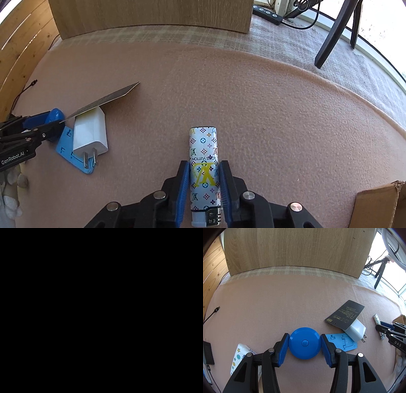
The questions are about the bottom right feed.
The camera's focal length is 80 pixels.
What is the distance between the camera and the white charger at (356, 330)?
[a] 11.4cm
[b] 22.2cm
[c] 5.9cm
a
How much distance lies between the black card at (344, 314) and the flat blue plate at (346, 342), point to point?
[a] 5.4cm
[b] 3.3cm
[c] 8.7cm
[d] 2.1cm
a
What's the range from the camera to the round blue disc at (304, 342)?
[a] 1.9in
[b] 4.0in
b
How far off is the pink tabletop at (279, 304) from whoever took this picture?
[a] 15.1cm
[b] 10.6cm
a
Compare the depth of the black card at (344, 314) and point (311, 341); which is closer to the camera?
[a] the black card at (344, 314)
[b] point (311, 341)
b
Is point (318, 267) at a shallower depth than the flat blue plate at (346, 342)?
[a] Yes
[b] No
b
